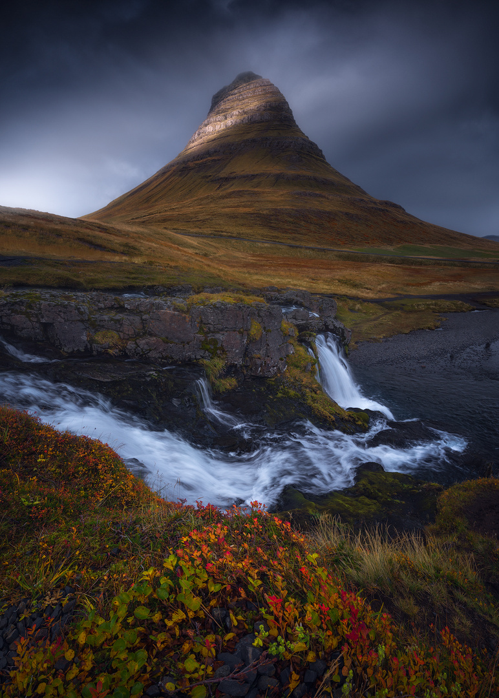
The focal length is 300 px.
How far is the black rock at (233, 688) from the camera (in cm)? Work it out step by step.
Endpoints: (219, 683), (247, 692)
Actual size: about 21.6 cm
Apparent size = sqrt((247 - 219)^2 + (692 - 683)^2) = 29 px
Depth = focal length * actual size / apparent size = 300 * 21.6 / 29 = 223.4 cm
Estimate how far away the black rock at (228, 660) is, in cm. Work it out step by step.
Endpoints: (219, 653), (237, 667)
Actual size: about 18.3 cm
Apparent size = sqrt((237 - 219)^2 + (667 - 653)^2) = 23 px
Depth = focal length * actual size / apparent size = 300 * 18.3 / 23 = 238.7 cm
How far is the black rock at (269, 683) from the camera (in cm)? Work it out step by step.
Endpoints: (257, 683), (279, 683)
Actual size: about 16.5 cm
Apparent size = 279 - 257 = 22 px
Depth = focal length * actual size / apparent size = 300 * 16.5 / 22 = 225.0 cm
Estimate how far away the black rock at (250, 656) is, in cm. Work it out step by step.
Endpoints: (240, 650), (263, 650)
Actual size: about 18.0 cm
Apparent size = 263 - 240 = 23 px
Depth = focal length * actual size / apparent size = 300 * 18.0 / 23 = 234.8 cm
